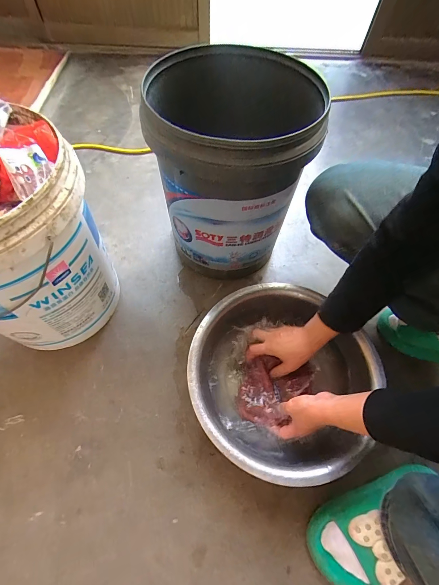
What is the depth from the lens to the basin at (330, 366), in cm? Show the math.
Edge pixels: (286, 283), (286, 487)
Actual span across the line of sight: about 39.6 cm
Span in pixels = 487 - 283 = 204 px
Focal length: about 280 px
Distance = focal length * actual span / span in pixels = 280 * 39.6 / 204 = 54.4 cm
